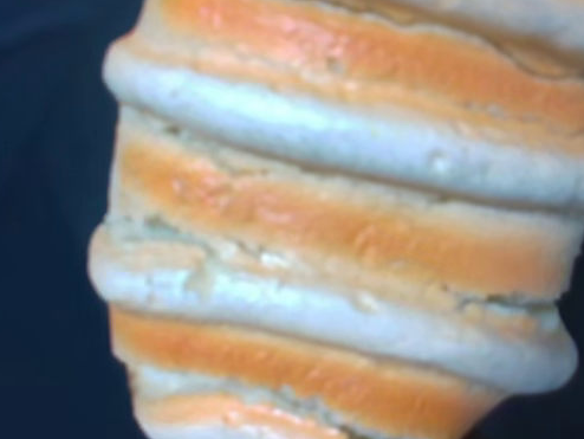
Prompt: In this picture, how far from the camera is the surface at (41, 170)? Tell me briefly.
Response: In camera coordinates, the surface at (41, 170) has a depth of 11.4 in.

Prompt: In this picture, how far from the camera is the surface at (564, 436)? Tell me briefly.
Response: In camera coordinates, the surface at (564, 436) has a depth of 11.6 in.

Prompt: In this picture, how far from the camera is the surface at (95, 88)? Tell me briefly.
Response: In camera coordinates, the surface at (95, 88) has a depth of 11.1 in.

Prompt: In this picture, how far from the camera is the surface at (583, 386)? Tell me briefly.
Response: In camera coordinates, the surface at (583, 386) has a depth of 11.4 in.

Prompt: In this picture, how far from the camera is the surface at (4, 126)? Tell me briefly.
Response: In camera coordinates, the surface at (4, 126) has a depth of 11.3 in.

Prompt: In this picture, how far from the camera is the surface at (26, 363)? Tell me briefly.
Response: In camera coordinates, the surface at (26, 363) has a depth of 12.1 in.

